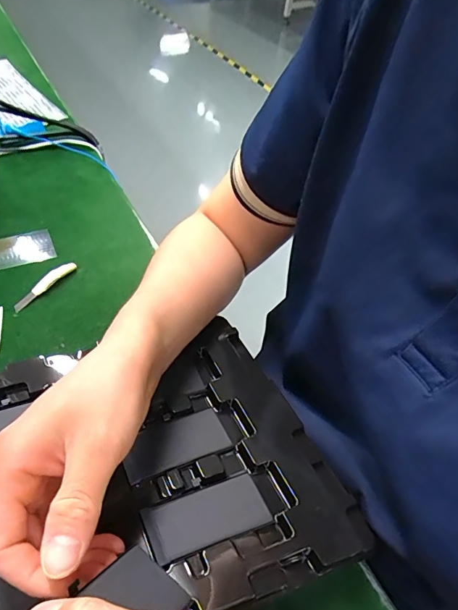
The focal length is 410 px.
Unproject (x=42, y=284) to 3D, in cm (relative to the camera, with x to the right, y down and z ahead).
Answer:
(-20.2, -2.0, 42.7)

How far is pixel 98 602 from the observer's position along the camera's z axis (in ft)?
0.39

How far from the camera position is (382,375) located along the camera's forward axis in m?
0.24

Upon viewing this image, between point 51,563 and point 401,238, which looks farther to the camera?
point 401,238

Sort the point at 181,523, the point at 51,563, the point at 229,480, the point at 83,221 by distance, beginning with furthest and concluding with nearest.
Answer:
the point at 83,221 → the point at 229,480 → the point at 181,523 → the point at 51,563

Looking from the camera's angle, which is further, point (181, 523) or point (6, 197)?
point (6, 197)

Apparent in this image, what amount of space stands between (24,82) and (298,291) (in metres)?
0.78

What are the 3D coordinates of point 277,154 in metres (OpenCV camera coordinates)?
(0.029, -0.097, 0.321)

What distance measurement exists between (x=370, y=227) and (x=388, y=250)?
19mm

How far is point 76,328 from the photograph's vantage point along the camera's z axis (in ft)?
1.30

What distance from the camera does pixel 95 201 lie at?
1.851 feet

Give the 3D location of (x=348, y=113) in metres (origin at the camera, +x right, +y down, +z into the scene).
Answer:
(0.061, -0.099, 0.267)

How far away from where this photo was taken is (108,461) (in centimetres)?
16.7

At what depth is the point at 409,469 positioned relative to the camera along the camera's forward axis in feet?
0.71

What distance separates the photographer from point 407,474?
0.713 feet

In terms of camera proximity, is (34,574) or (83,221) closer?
(34,574)

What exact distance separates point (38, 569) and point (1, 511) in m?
0.03

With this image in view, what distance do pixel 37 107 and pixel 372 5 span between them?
70.7cm

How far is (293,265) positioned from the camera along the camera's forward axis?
0.34 metres

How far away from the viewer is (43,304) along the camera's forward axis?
1.363 feet

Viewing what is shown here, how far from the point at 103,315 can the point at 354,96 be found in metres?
0.27

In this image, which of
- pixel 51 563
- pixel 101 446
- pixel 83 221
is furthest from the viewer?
pixel 83 221
